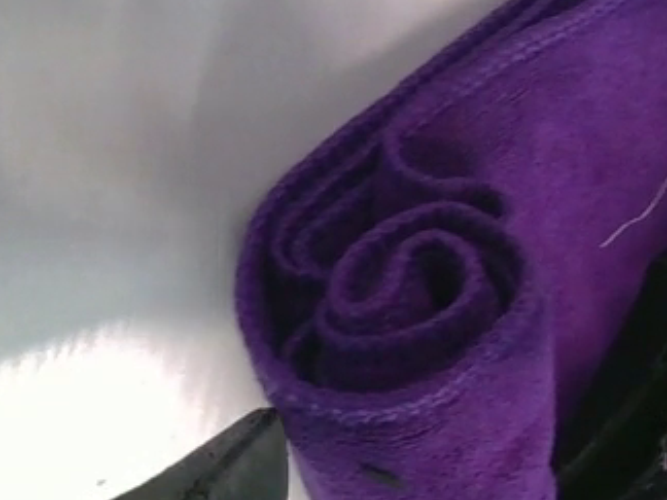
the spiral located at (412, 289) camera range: 16.2 cm
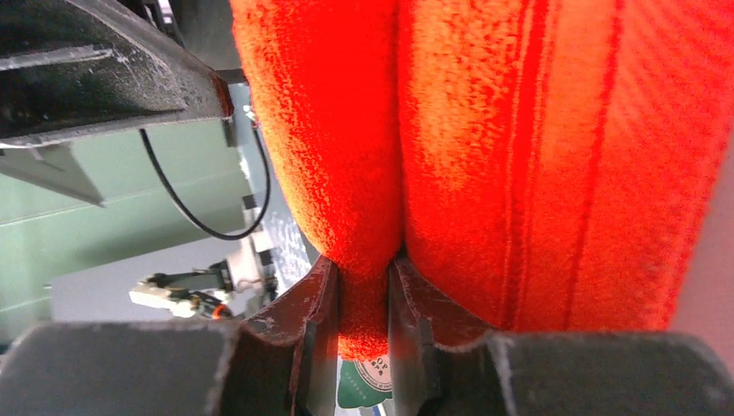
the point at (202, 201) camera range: 163.4 cm
